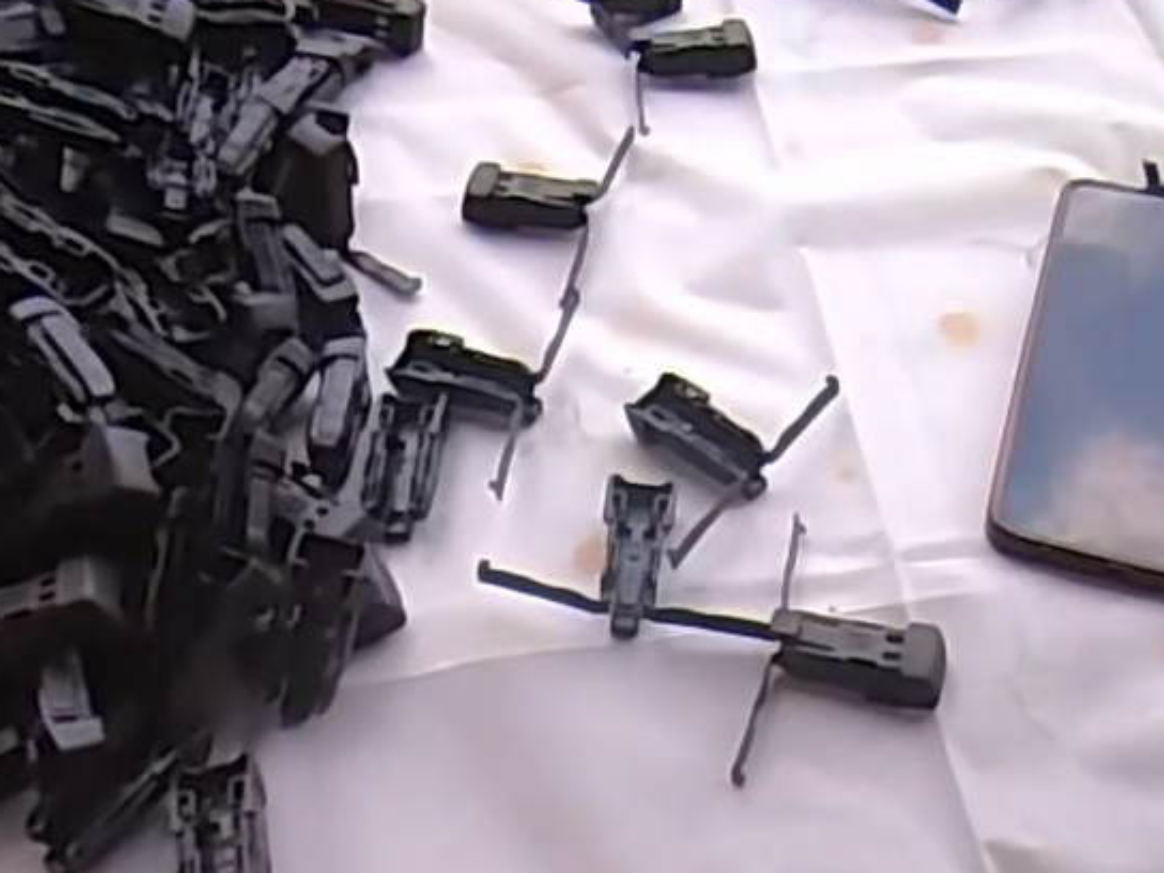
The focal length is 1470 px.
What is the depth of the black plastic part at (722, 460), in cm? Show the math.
Opposite edges: (836, 377), (672, 565)
True size: about 7.7 cm
Apparent size = sqrt((836 - 672)^2 + (565 - 377)^2) = 249 px
Distance from the camera = focal length * true size / apparent size = 1470 * 7.7 / 249 = 45.5 cm
